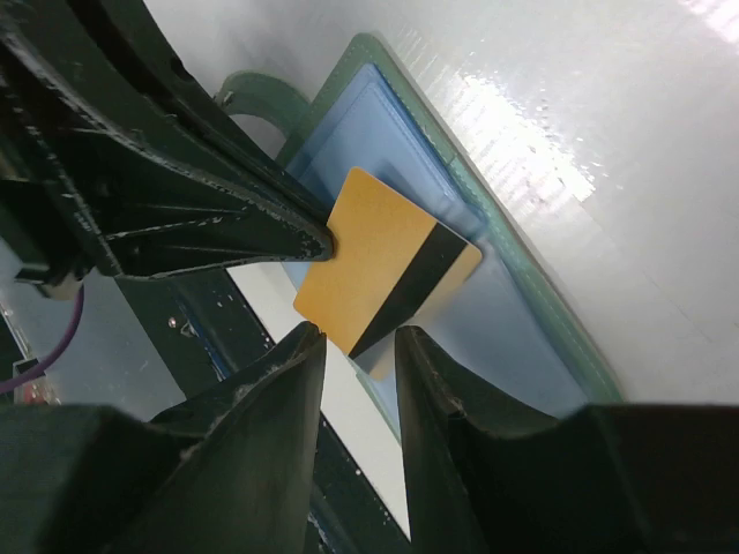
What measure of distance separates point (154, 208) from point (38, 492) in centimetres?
14.6

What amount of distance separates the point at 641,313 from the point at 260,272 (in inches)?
6.97

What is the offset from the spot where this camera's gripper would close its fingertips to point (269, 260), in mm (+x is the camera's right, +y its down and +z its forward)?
(-36, -27, 27)

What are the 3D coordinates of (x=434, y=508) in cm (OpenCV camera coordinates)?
(1.0, 3.3, 6.6)

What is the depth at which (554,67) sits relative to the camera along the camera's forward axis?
0.412ft

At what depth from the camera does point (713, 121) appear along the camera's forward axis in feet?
0.36

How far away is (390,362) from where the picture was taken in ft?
0.64

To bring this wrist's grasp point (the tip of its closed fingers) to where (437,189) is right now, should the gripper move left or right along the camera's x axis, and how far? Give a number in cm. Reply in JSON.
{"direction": "right", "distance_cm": 2.7}

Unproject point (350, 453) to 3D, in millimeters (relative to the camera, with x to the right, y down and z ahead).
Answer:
(-10, 92, 241)

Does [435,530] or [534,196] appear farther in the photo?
[534,196]

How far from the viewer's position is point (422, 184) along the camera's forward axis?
16.0 cm

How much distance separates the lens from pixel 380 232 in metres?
0.16

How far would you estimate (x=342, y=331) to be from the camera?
0.19 m

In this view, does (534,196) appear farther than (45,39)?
Yes

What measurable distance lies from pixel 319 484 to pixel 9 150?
225 mm

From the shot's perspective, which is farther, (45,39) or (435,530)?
(45,39)

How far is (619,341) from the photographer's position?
13.7cm

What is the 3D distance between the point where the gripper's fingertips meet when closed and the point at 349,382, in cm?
8.0

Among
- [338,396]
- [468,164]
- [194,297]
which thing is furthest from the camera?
[194,297]

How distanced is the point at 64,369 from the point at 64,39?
55.9 cm

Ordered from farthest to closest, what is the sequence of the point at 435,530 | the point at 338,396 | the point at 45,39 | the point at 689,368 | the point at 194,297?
the point at 194,297, the point at 338,396, the point at 689,368, the point at 45,39, the point at 435,530

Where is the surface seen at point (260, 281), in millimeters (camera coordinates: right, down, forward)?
(-58, 0, 243)

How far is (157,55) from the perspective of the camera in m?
0.14

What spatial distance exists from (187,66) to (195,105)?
0.10 m

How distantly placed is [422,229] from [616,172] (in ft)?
0.20

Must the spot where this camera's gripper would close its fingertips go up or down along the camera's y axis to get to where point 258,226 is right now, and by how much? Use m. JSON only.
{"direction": "up", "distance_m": 0.039}

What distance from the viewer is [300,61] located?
0.593ft
